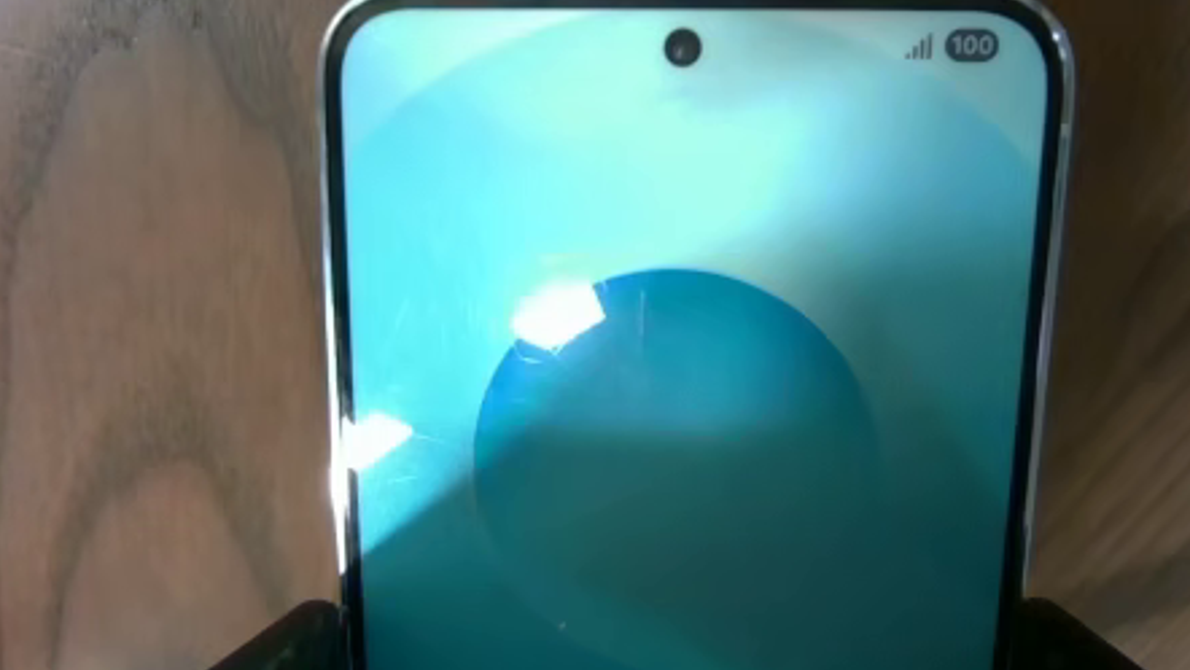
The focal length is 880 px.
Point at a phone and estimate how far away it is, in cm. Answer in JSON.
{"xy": [693, 192], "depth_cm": 7.9}
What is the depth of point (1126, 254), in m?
0.21
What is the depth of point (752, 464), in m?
0.08
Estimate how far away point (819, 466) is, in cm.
8.3
